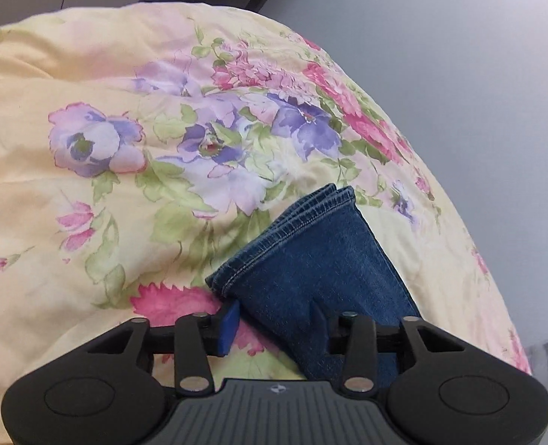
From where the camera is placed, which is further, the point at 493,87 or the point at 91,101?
the point at 493,87

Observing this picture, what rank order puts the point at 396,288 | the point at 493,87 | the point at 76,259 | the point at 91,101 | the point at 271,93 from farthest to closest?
1. the point at 493,87
2. the point at 271,93
3. the point at 396,288
4. the point at 91,101
5. the point at 76,259

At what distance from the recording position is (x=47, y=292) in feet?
0.329

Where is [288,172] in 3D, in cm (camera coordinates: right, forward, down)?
(1.3, 26.3, -4.8)

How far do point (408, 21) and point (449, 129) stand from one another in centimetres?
70.2

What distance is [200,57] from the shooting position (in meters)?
0.280

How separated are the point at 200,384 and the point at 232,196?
0.536ft

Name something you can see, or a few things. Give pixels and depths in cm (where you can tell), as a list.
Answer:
- bedspread (88, 195): 13.7 cm
- stacked leg hems (313, 256)

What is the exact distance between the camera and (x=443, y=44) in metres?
1.151

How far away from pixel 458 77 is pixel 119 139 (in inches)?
68.07

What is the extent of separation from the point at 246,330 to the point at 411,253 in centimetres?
25.9

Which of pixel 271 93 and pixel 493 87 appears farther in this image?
pixel 493 87

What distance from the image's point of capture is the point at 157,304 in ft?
0.471

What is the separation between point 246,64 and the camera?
323 millimetres

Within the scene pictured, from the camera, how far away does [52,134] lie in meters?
0.131

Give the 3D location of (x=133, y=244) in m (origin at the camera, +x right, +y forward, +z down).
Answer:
(-0.080, 0.145, 0.012)

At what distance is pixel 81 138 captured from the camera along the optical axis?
0.144 m

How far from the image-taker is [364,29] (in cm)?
137.6
